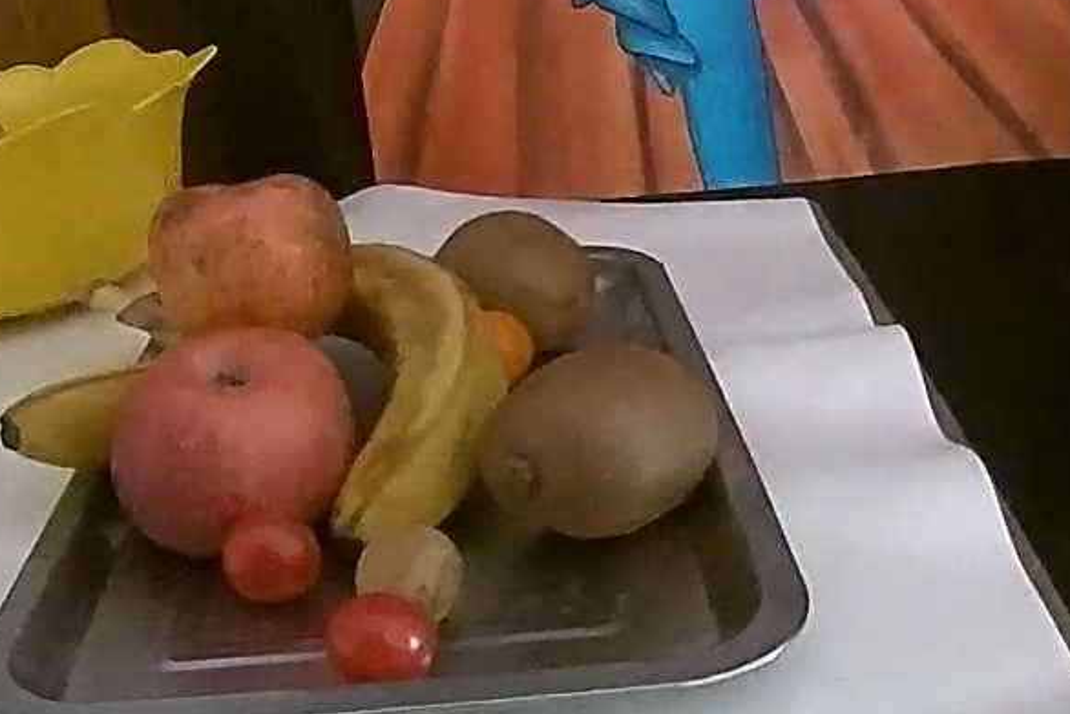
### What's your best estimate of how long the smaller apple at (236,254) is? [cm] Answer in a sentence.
End to end, the smaller apple at (236,254) spans about 6.3 cm.

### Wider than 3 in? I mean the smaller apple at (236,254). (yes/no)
No

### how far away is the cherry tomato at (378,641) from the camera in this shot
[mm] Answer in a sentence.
Looking through the camera, the cherry tomato at (378,641) is about 319 mm away.

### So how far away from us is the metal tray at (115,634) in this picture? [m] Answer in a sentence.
Measured from the camera, the metal tray at (115,634) is 0.370 m away.

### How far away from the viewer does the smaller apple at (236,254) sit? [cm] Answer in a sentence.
Measured from the camera, the smaller apple at (236,254) is 40.8 cm away.

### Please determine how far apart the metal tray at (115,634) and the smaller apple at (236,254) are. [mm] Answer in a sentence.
The 3D distance between the metal tray at (115,634) and the smaller apple at (236,254) comes to 122 mm.

